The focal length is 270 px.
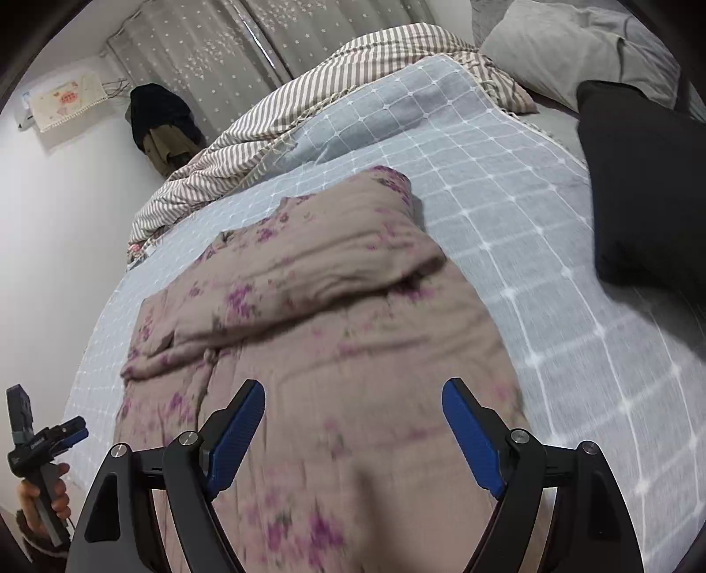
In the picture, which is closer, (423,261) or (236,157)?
(423,261)

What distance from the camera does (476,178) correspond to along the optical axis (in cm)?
34.5

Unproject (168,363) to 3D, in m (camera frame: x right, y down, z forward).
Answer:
(-0.245, 0.075, 0.294)

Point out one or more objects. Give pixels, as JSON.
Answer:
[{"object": "black garment", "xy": [649, 189]}]

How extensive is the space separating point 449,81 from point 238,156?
64.9 cm

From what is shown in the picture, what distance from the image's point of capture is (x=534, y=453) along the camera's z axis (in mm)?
60

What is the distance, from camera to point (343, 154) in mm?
615

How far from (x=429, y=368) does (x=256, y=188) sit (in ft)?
2.455

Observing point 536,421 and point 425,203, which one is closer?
point 536,421

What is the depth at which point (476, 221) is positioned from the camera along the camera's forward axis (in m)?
0.294

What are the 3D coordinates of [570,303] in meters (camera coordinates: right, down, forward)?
(0.193, -0.004, 0.187)

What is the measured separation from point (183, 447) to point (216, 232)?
693 mm

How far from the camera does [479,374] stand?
171mm

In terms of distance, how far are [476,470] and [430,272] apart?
188 mm

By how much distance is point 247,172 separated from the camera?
738 mm

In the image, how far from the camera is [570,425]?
0.136 m

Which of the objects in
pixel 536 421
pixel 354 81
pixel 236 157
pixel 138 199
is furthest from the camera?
pixel 138 199

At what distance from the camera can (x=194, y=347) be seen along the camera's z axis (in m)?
0.284
